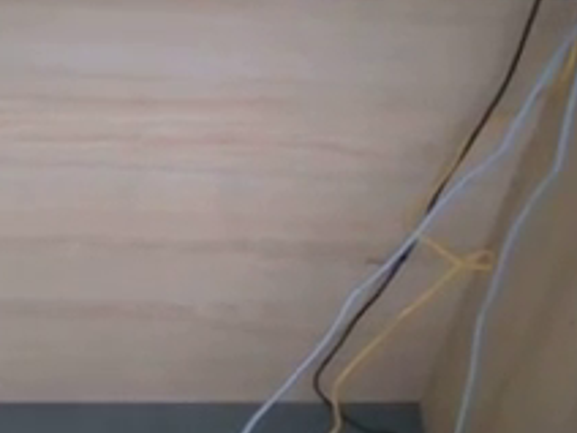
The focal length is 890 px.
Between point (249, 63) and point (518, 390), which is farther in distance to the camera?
point (518, 390)

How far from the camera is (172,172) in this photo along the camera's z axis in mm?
966

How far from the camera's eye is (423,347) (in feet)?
3.948

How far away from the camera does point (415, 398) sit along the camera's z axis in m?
1.282

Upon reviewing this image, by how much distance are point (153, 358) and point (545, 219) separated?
0.521m

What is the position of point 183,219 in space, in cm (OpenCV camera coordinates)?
(-11.5, 0.4, 101.1)

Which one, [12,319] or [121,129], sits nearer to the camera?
[121,129]

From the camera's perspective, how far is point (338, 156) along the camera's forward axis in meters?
0.974

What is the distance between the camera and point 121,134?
92.5 centimetres

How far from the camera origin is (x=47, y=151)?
929 mm

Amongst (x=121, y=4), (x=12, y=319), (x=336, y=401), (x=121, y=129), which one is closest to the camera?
(x=121, y=4)

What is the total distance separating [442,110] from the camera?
94.7cm

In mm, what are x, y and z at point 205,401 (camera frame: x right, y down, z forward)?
(-113, 258, 1249)

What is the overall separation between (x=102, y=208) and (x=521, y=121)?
44.4 centimetres

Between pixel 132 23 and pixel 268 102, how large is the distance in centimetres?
15.8

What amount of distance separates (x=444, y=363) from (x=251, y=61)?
0.518 m

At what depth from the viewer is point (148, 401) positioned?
1.237 meters

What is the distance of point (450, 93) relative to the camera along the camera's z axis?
0.934 metres

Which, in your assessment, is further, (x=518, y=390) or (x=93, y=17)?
(x=518, y=390)

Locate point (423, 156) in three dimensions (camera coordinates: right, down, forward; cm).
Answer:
(14.2, -6.1, 98.5)

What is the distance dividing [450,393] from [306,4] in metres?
0.558

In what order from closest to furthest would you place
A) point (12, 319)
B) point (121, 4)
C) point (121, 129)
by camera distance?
point (121, 4) < point (121, 129) < point (12, 319)

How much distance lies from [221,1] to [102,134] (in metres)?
0.188
